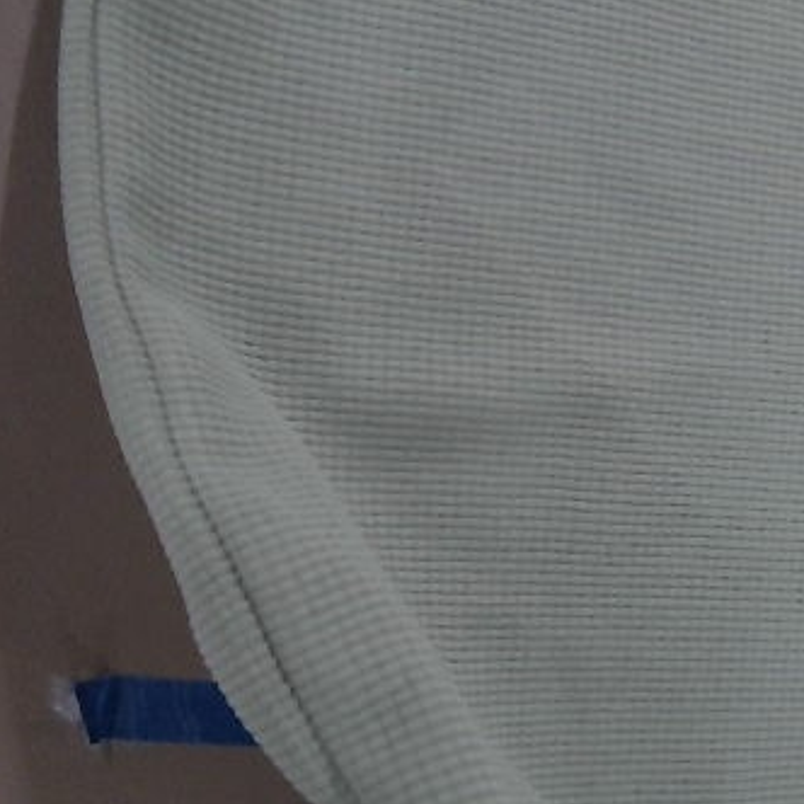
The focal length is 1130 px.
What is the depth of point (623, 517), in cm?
21.0
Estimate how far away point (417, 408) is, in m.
0.194
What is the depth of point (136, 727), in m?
0.178
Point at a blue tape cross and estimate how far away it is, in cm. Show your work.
Position in the image: (122, 708)
Edge pixels: (164, 741), (165, 678)
Size in pixels = √((165 − 164)² + (741 − 678)²) = 63 px
Real size ≈ 1.0 cm
Depth = focal length × real size ÷ size in pixels = 1130 × 1.0 ÷ 63 = 17.9 cm
